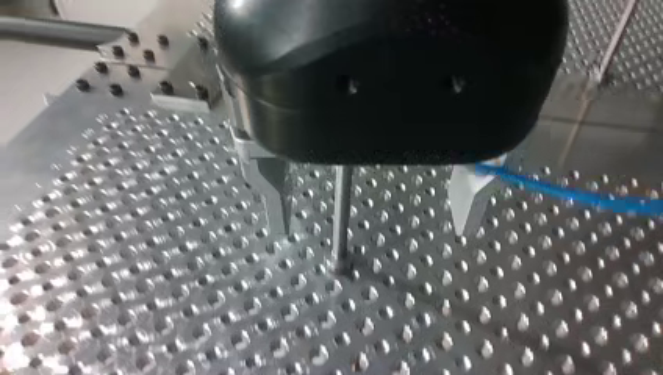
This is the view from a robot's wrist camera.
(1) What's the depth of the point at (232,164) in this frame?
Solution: 33.7cm
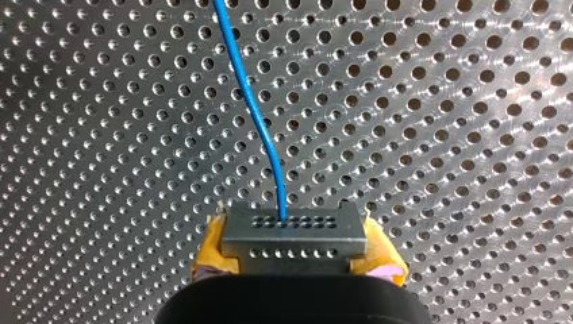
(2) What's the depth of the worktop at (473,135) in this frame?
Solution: 27.0cm
